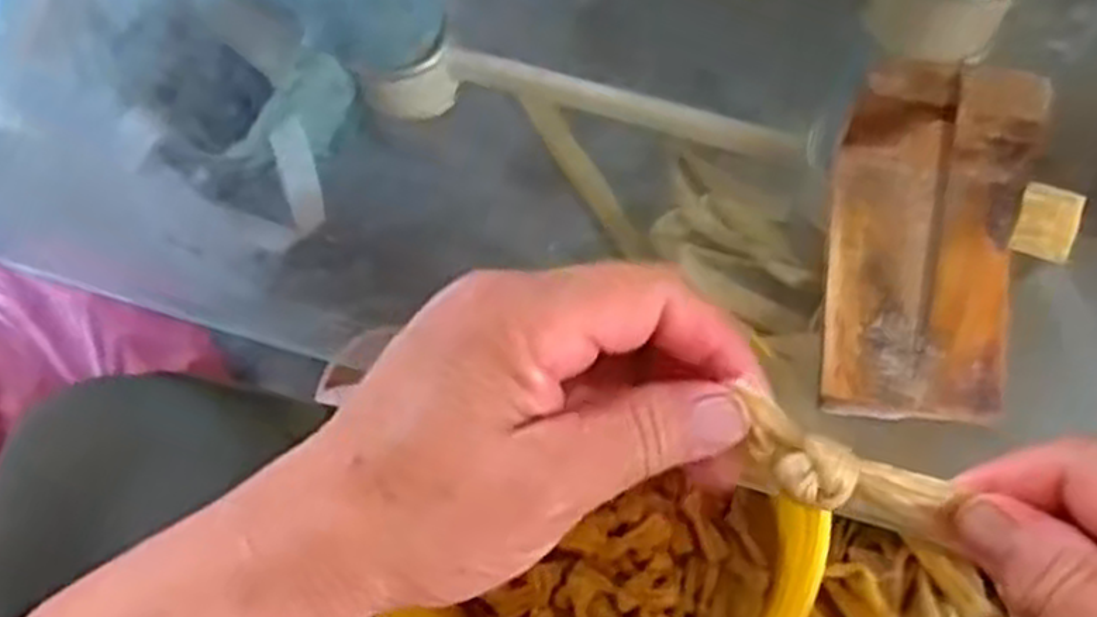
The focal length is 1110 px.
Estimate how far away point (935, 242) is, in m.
0.341
